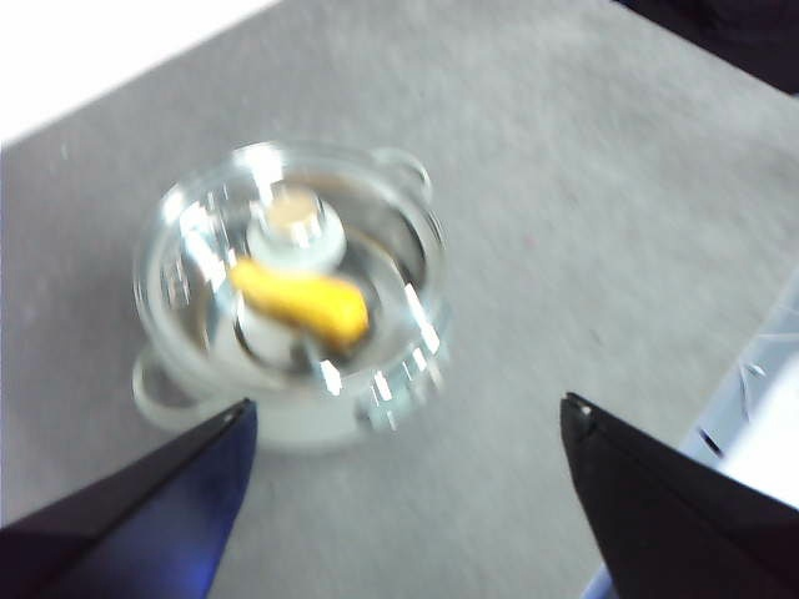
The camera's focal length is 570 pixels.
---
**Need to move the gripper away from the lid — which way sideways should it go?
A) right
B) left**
A

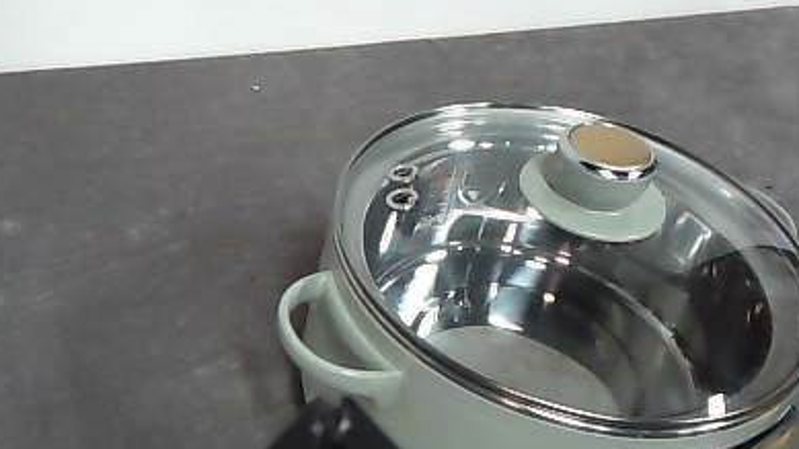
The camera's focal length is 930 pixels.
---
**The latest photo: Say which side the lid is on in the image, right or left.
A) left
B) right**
B

